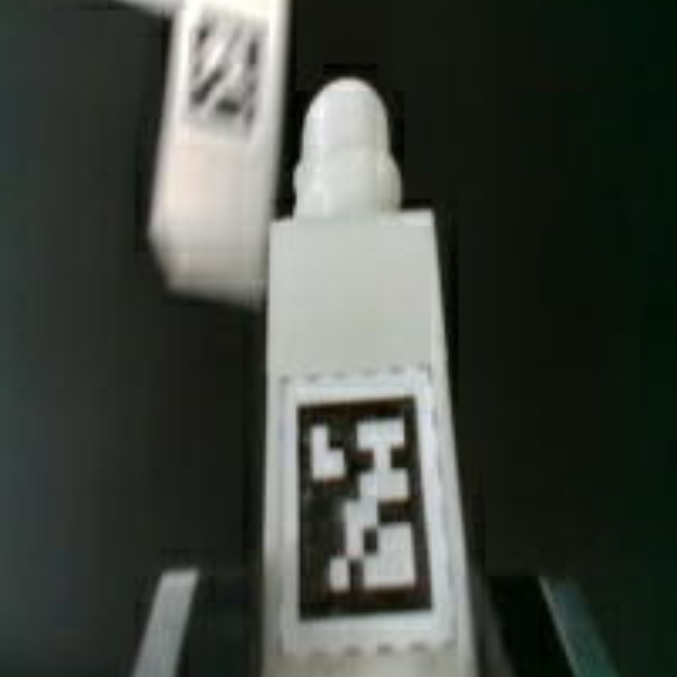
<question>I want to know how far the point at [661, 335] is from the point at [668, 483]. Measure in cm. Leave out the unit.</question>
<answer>2.9</answer>
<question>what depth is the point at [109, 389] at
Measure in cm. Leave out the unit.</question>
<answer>16.4</answer>
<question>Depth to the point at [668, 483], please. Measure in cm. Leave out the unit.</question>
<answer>17.9</answer>
